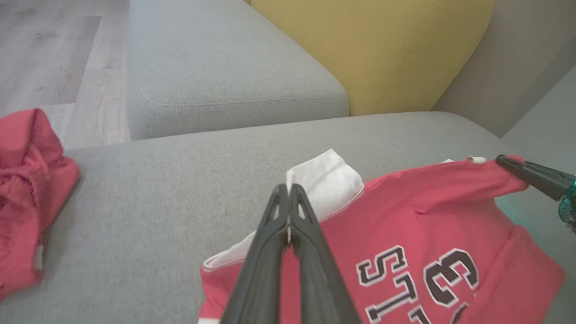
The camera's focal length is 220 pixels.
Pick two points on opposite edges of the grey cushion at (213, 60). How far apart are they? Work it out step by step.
Real size ≈ 52.7 cm
Endpoints: (128, 70), (305, 50)
Size in pixels = √((305 - 128)² + (70 - 50)²) = 178 px
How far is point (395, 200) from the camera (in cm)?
28.1
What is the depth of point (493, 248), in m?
0.272
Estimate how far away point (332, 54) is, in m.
0.727
